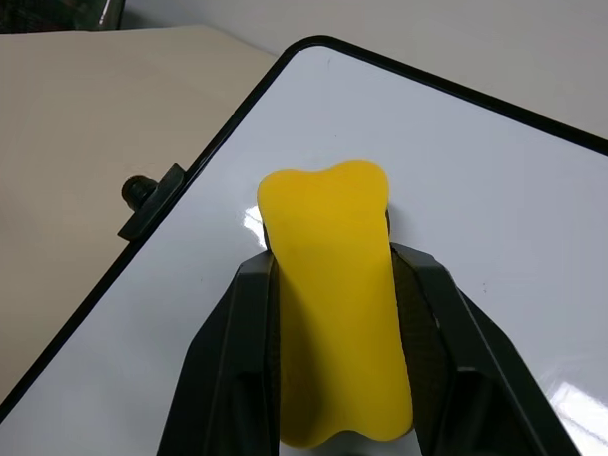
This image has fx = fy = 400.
* **distance between the eraser at (334, 286) and the point at (508, 301):** 1.9 inches
* **nearer to lens (the point at (222, 232) / the eraser at (334, 286)):** the eraser at (334, 286)
* **measured depth of the point at (306, 378):** 3.5 inches
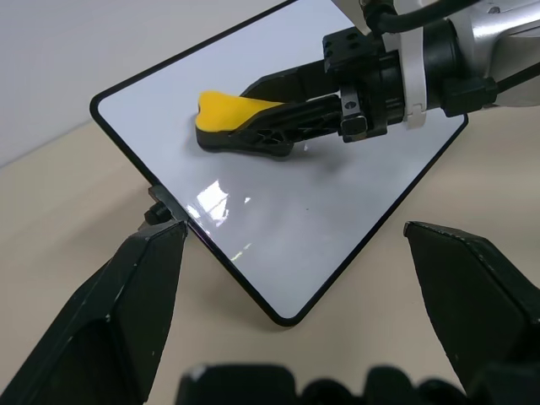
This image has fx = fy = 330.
* **distance between the eraser at (233, 114) and the point at (148, 125):** 2.1 inches
* **nearer to lens (the point at (471, 18) / the point at (221, 131)):** the point at (471, 18)
* **measured depth of the eraser at (233, 114):** 8.6 inches
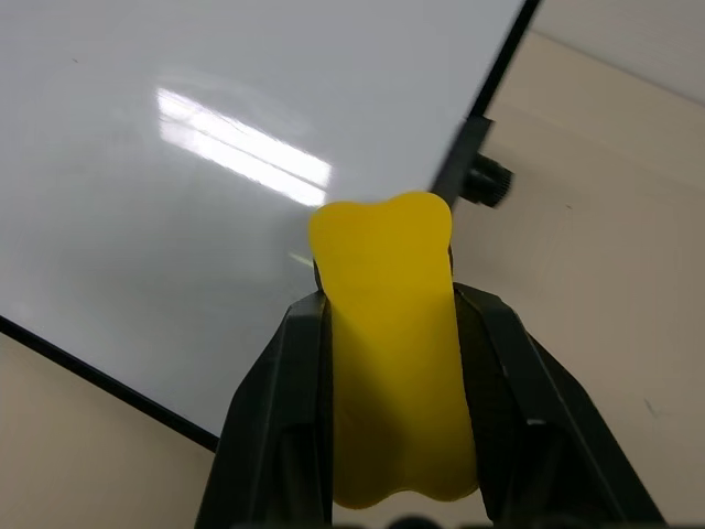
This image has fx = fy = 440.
* **distance between the point at (467, 336) and the eraser at (390, 352):** 0.6 inches
* **nearer to lens (the eraser at (390, 352) / the point at (321, 392)):** the point at (321, 392)
* **measured depth of the point at (393, 269):** 3.7 inches
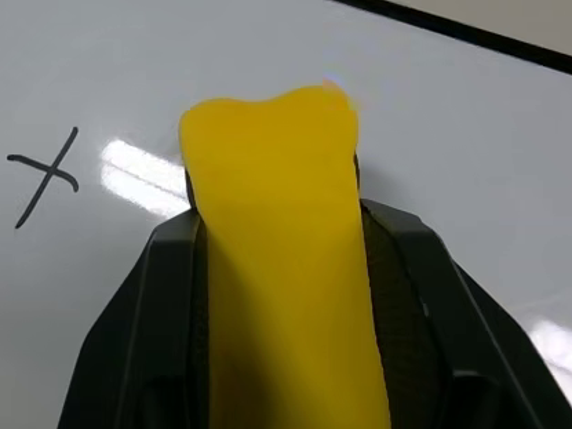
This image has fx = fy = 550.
* **distance between the point at (215, 141) and the waisted eraser at (283, 301):** 1.3 inches
* **nearer to lens (the point at (159, 171) / the waisted eraser at (283, 301)):** the waisted eraser at (283, 301)
* **measured depth of the point at (375, 308):** 3.6 inches
